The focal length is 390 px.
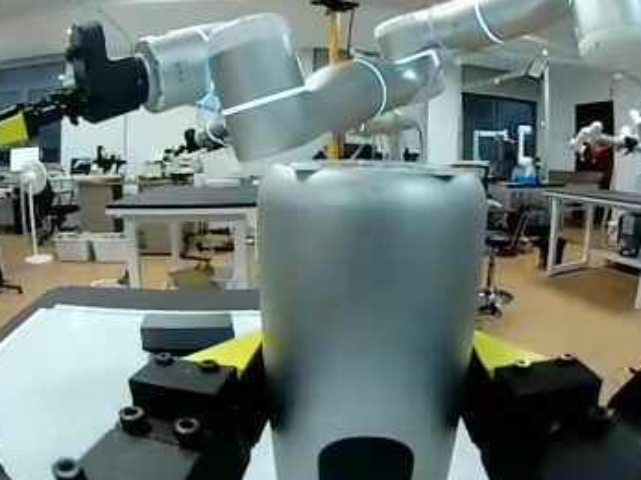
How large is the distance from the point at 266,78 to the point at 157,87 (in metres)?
0.138

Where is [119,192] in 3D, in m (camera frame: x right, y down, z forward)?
(-2.183, -0.441, 3.798)

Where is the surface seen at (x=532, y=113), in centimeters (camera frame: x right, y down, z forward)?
(327.1, -191.9, 517.3)

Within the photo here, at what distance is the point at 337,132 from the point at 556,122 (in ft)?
20.435

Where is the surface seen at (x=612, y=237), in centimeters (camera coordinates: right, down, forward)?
(343.1, 7.0, 370.4)

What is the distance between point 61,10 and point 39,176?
5.689 feet

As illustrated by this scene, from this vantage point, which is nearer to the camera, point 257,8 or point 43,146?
point 257,8

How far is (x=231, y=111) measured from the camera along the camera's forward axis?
0.390m

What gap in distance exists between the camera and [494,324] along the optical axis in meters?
2.229

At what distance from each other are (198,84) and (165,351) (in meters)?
0.316

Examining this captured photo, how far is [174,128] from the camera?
469.8 cm

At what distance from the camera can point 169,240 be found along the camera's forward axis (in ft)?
12.186

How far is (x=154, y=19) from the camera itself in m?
3.521

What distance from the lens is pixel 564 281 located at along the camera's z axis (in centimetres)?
285.9

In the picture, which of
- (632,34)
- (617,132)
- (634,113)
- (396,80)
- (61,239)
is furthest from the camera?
(617,132)

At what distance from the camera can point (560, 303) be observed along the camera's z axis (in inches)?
94.41

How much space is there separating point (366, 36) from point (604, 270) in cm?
386.4

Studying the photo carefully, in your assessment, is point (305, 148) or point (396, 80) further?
point (396, 80)

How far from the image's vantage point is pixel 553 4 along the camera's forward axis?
1.317ft

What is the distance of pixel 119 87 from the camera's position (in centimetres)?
36.4

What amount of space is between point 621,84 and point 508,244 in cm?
433.7

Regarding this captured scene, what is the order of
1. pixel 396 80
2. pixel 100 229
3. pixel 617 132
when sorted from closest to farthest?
pixel 396 80 < pixel 100 229 < pixel 617 132
